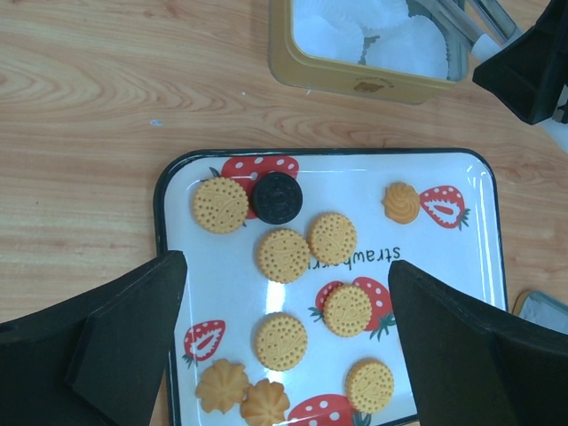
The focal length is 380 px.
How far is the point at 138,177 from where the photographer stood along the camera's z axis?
31.6cm

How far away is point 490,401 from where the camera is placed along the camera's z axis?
74 millimetres

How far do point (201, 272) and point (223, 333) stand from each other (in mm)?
55

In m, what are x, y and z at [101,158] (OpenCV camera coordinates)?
(-0.147, -0.044, 0.308)

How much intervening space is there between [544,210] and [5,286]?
55.6cm

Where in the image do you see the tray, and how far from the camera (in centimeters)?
[454,256], 40.7 centimeters

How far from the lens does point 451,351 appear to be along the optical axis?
0.301ft

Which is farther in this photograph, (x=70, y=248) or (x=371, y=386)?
(x=371, y=386)

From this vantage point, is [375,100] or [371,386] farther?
[375,100]

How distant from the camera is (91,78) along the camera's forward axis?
310 mm

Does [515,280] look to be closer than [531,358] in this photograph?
No

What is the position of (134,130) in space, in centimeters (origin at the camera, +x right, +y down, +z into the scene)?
(-12.4, -6.8, 31.8)

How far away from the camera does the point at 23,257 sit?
286 mm

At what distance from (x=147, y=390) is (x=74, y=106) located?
267 mm

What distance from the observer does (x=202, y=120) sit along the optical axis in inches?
13.25

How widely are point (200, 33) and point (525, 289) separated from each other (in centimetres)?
44.8

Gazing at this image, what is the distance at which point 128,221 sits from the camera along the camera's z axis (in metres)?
0.31

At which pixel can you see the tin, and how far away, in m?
(348, 80), 0.350 m

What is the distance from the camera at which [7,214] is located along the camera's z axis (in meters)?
0.28
